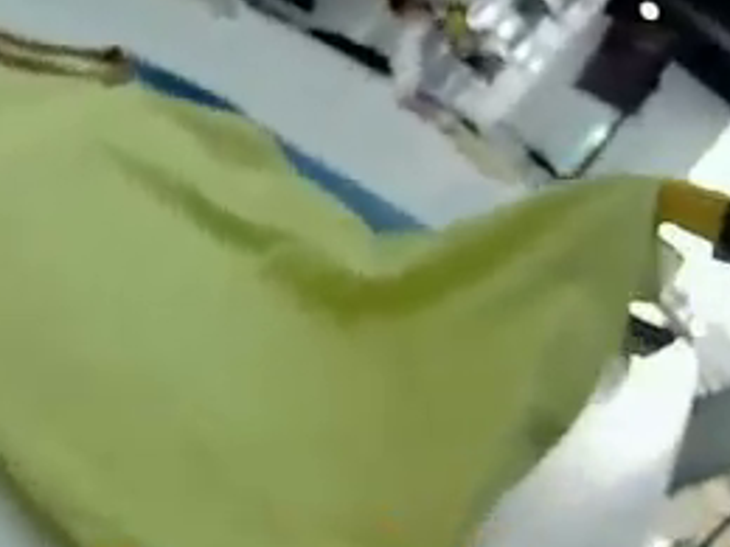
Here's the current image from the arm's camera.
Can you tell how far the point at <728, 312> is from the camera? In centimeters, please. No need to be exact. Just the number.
418
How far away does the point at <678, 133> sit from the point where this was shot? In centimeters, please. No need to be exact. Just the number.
503
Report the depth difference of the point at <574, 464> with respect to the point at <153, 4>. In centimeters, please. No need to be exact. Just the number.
-34
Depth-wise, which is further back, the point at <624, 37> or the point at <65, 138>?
point at <624, 37>
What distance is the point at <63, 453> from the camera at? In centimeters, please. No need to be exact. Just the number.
14
